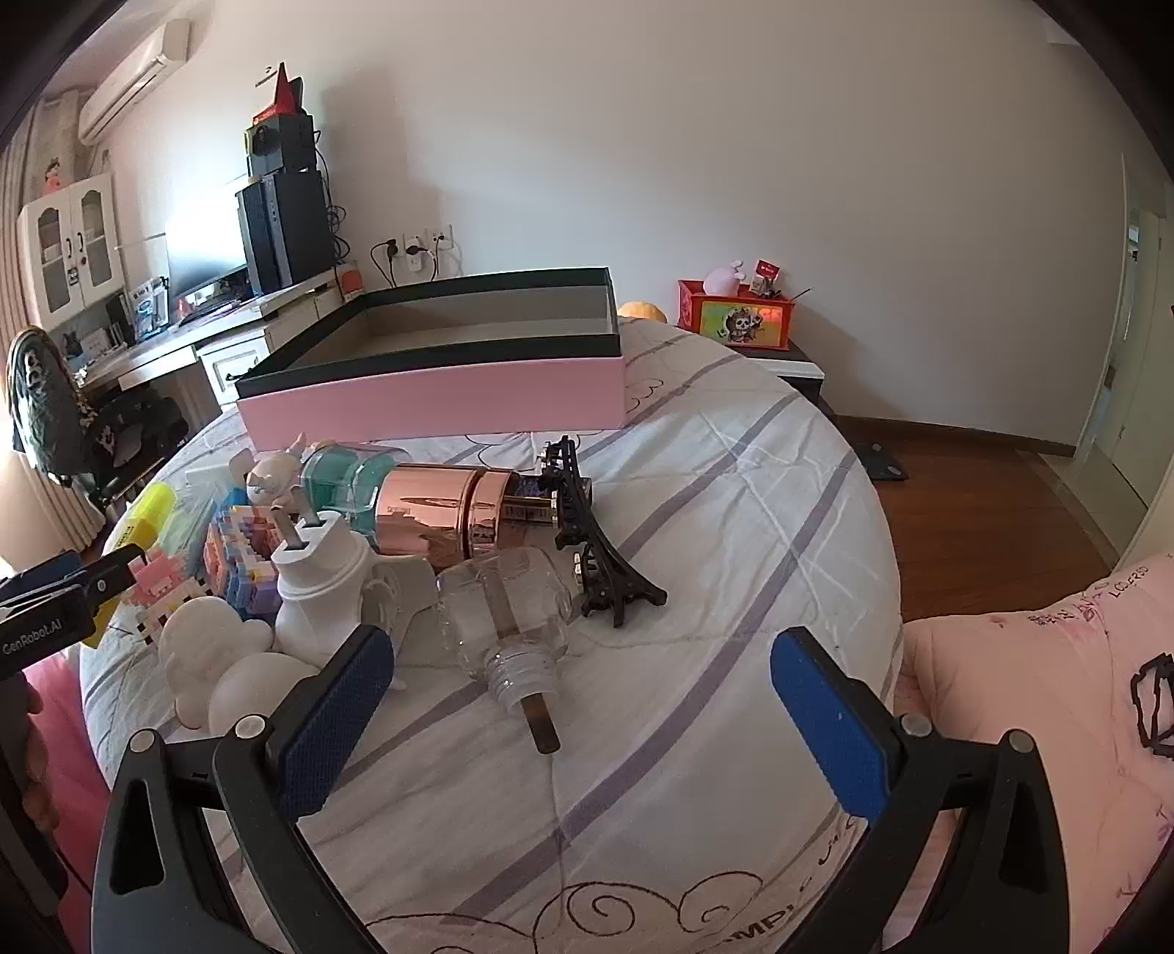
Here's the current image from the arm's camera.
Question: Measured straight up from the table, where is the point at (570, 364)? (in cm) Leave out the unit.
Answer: 3.9

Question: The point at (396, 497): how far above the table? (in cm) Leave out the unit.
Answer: 3.3

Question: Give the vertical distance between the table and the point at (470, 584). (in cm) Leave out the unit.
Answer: 1.8

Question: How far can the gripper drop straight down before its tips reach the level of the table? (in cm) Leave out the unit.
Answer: 2.6

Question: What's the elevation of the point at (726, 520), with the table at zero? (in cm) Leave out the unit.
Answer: 0.0

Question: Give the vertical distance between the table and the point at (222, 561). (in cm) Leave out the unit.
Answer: 3.4

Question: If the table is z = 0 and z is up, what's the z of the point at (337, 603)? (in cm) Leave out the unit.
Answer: 3.3

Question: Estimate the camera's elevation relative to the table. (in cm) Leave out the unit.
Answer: 13.7

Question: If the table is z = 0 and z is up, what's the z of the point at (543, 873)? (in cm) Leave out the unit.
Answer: 0.0

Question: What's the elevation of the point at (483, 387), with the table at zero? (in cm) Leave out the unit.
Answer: 2.7

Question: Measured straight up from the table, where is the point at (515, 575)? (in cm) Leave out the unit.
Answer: 1.8

